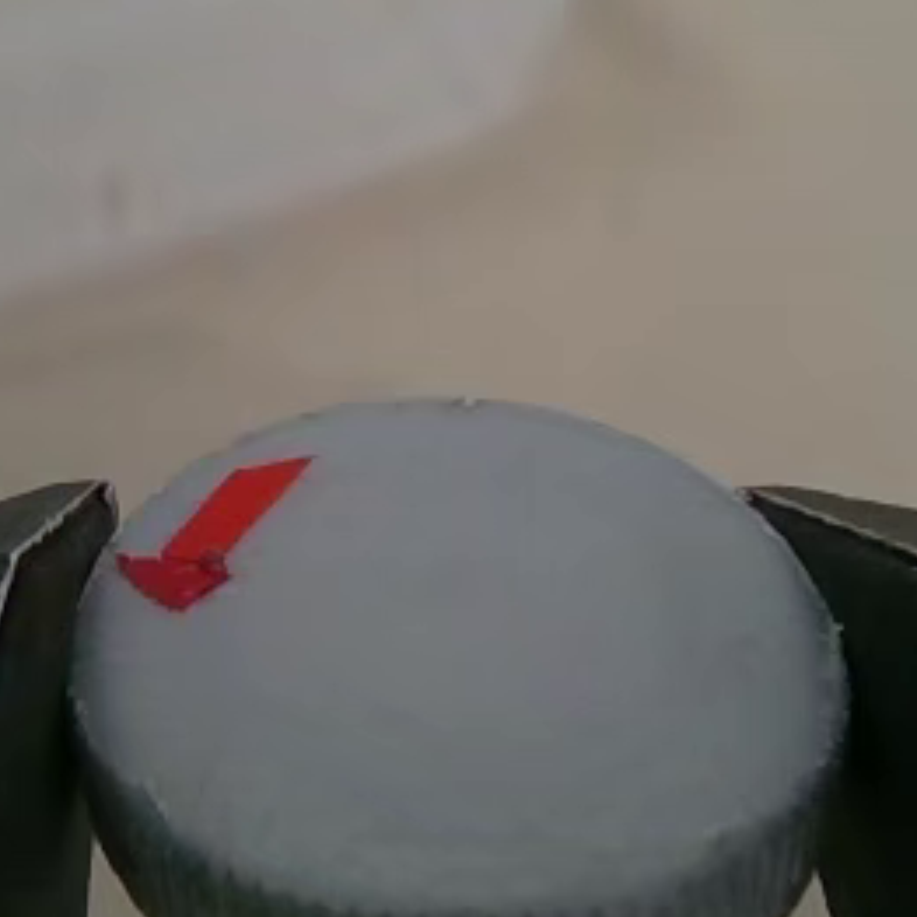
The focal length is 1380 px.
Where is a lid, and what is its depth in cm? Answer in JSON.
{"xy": [453, 691], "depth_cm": 7.8}
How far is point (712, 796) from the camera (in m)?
0.073
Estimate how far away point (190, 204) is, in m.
0.169
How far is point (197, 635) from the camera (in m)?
0.082
